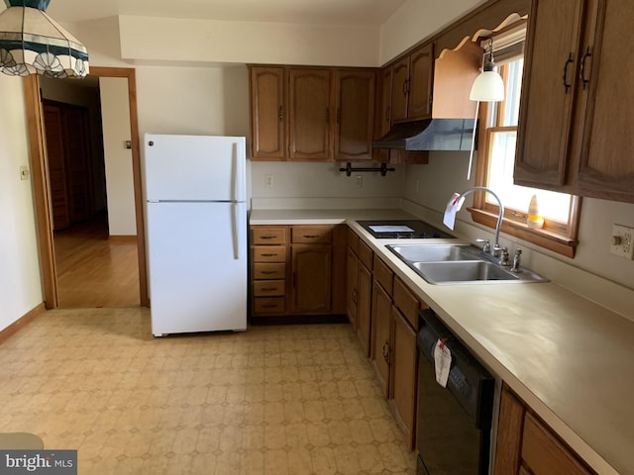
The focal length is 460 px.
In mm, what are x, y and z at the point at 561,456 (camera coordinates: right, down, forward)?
(540, 485, 1010)

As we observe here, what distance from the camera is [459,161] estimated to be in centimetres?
293

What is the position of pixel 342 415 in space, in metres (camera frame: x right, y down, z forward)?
(0.14, 0.97, 2.48)

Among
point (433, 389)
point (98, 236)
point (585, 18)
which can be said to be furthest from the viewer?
point (98, 236)

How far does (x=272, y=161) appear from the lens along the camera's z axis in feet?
12.5

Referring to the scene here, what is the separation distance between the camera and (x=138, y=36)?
3.40 m

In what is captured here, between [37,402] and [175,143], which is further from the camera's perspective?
[175,143]

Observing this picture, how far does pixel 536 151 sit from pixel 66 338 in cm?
337

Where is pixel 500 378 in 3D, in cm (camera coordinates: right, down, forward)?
(51, 40, 128)

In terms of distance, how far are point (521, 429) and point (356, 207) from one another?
9.95 ft

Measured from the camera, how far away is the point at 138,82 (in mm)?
3730

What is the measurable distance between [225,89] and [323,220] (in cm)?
140

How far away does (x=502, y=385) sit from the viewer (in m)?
1.27

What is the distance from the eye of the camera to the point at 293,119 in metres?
3.62

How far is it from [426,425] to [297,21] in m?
2.94

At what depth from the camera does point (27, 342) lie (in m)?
3.32

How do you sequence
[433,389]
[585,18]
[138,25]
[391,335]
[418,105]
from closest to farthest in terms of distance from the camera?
1. [585,18]
2. [433,389]
3. [391,335]
4. [418,105]
5. [138,25]

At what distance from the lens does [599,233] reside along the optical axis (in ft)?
5.57

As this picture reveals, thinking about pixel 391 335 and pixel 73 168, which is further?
pixel 73 168

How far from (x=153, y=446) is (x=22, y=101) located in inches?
116

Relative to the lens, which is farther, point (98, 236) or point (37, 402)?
point (98, 236)

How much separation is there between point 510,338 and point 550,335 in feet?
0.45

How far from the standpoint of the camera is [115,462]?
2.11m
